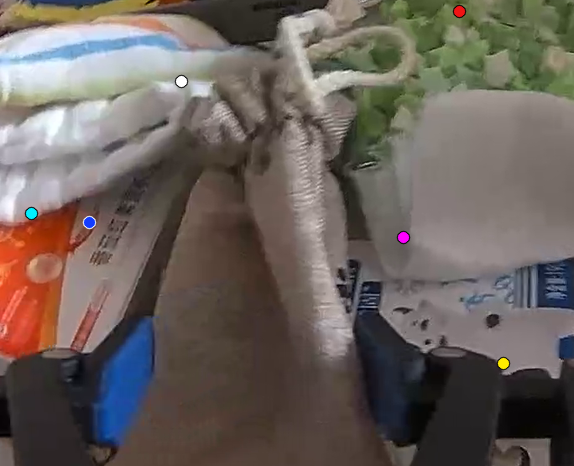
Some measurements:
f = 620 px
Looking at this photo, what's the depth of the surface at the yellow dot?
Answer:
6.7 inches.
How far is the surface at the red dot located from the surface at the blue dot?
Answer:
It's about 6.7 inches.
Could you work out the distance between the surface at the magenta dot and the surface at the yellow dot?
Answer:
I get 2.0 inches.
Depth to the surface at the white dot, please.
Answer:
8.4 inches or so.
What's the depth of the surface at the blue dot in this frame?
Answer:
Looks like 8.7 inches.
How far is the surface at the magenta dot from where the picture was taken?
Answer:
It's roughly 7.5 inches from the lens.
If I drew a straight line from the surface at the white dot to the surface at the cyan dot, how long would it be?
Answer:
Somewhere around 2.9 inches.
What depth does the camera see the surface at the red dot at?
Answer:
Estimated at 9.4 inches.
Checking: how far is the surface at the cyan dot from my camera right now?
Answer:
Looks like 8.4 inches.
